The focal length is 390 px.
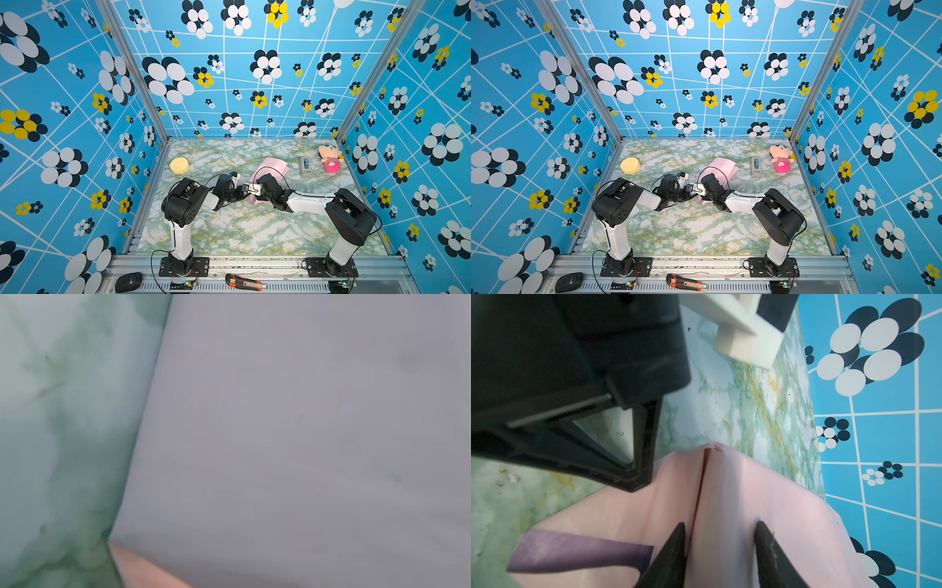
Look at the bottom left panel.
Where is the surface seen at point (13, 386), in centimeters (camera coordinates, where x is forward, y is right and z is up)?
(7.2, -4.3, 1.0)

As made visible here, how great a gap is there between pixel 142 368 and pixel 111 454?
0.025 metres

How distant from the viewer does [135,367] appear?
0.331ft

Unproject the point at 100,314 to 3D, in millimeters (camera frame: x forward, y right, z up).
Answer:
(92, -33, 29)

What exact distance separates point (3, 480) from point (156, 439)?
33mm

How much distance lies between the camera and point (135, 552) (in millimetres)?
82

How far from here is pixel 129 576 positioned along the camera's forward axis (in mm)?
88

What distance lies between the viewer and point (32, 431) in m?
0.074

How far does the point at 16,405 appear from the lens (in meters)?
0.072

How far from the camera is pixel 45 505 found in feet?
0.246

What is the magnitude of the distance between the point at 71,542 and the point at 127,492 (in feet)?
0.051

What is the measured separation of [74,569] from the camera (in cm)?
7.9

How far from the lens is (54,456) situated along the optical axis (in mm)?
78

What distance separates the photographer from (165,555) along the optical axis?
0.249 ft

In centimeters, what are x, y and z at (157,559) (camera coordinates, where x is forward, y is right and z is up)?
(7.7, -1.6, -2.3)
